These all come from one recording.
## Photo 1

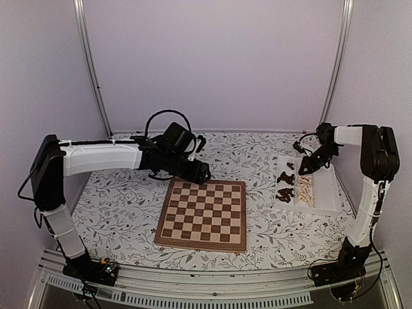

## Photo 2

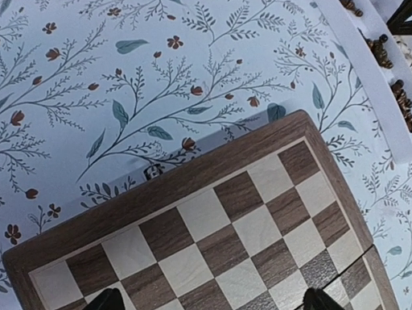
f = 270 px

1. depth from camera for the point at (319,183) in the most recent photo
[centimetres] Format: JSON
{"answer_cm": 21.9}
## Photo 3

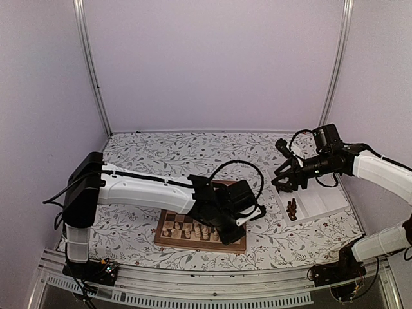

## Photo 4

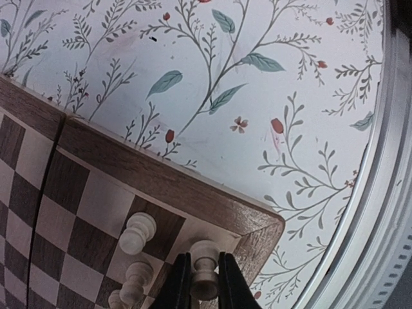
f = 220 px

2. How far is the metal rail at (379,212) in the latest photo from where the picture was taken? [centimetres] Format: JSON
{"answer_cm": 14.1}
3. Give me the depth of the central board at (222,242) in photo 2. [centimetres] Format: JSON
{"answer_cm": 19.2}
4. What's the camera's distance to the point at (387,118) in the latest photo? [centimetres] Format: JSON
{"answer_cm": 13.9}
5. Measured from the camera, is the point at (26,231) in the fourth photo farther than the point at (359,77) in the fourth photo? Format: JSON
{"answer": false}
